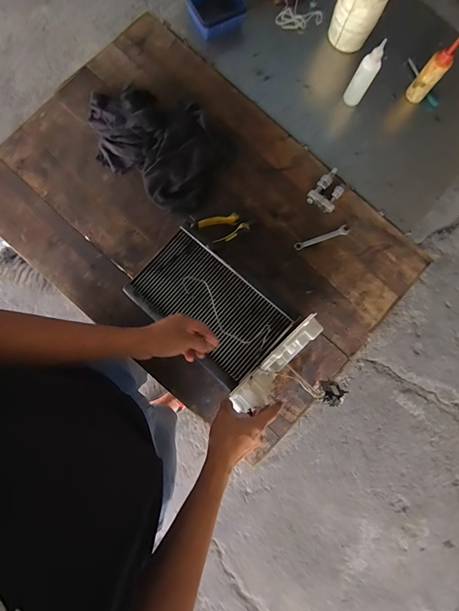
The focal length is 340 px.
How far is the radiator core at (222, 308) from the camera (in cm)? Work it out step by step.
Edge pixels: (157, 252), (282, 370)
Real span across the view ≈ 33.2 cm
Span in pixels = √((282 − 157)² + (370 − 252)²) = 172 px
Distance = focal length × real span / span in pixels = 340 × 33.2 / 172 = 65.6 cm
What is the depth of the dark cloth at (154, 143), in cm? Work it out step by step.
Edge pixels: (97, 156), (222, 156)
Real span across the view ≈ 27.4 cm
Span in pixels = 222 − 97 = 125 px
Distance = focal length × real span / span in pixels = 340 × 27.4 / 125 = 74.5 cm
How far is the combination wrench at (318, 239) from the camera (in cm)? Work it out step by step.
Edge pixels: (293, 247), (349, 228)
Real span across the view ≈ 13.2 cm
Span in pixels = √((349 − 293)² + (247 − 228)²) = 59 px
Distance = focal length × real span / span in pixels = 340 × 13.2 / 59 = 76.1 cm
